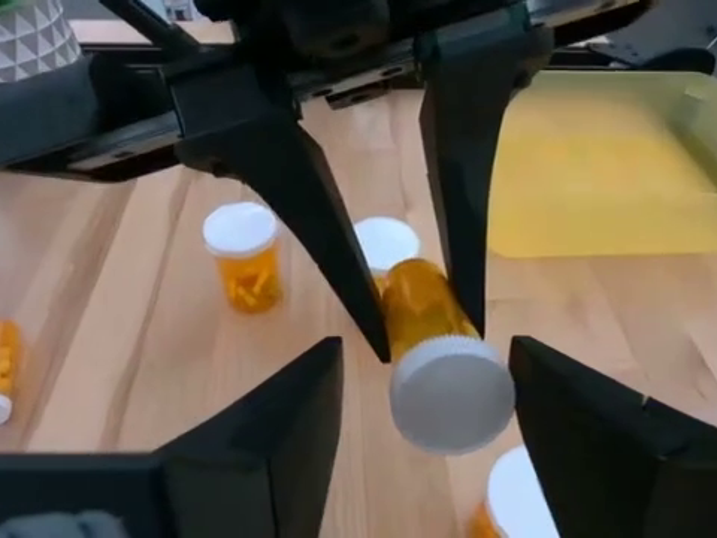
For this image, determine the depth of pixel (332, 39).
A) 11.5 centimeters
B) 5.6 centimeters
A) 11.5 centimeters
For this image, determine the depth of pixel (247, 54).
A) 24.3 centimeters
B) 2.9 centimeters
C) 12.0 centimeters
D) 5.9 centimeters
C) 12.0 centimeters
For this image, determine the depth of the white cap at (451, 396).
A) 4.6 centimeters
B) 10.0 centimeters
B) 10.0 centimeters
